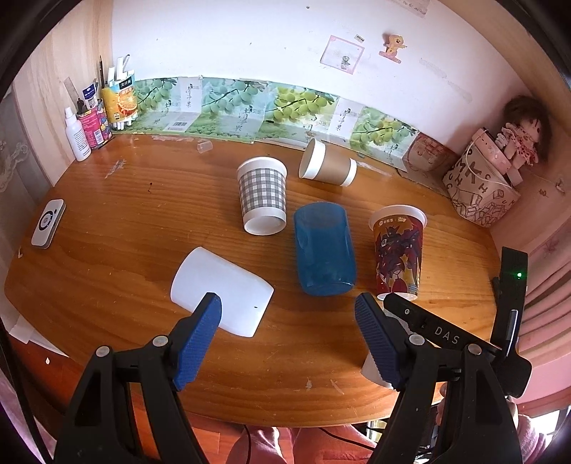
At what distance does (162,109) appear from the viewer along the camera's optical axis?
0.423 metres

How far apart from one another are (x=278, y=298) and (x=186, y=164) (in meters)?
0.272

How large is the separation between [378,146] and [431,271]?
331 millimetres

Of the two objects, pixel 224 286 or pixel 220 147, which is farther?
pixel 220 147

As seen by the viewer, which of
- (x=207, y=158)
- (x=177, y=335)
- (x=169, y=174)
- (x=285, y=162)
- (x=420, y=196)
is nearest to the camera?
(x=177, y=335)

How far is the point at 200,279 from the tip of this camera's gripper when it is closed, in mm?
97

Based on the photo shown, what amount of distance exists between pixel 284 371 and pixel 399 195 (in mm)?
392

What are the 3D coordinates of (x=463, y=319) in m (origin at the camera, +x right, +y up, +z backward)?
(0.320, -0.147, -0.279)

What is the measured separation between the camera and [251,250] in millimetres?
277

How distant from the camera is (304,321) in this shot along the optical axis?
24.1cm

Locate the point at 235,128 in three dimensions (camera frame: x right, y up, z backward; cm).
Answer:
(-11.0, 23.7, -42.1)

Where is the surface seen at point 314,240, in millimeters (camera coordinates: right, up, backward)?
(31, -2, -243)

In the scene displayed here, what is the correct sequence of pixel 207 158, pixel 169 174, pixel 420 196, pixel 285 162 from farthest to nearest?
pixel 420 196 → pixel 285 162 → pixel 207 158 → pixel 169 174

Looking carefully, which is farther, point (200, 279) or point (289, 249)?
point (289, 249)

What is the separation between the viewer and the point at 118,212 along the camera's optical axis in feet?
0.859

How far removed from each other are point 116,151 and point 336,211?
0.447 m

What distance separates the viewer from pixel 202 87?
1.267 ft

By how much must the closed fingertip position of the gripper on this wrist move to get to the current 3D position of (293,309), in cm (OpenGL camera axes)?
(0.9, -4.8, -11.5)

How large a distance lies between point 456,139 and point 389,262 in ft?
1.501

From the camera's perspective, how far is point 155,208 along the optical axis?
280mm

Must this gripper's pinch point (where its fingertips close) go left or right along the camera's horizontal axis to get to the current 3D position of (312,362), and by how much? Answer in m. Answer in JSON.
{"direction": "right", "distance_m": 0.030}

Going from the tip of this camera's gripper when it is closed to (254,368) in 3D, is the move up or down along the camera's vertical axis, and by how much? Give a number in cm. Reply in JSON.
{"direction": "down", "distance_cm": 10.3}

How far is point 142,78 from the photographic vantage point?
33.8 cm

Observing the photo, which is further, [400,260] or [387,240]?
[387,240]

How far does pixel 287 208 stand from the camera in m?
0.325

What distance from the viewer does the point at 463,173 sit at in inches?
16.17

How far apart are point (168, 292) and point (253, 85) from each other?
425 mm
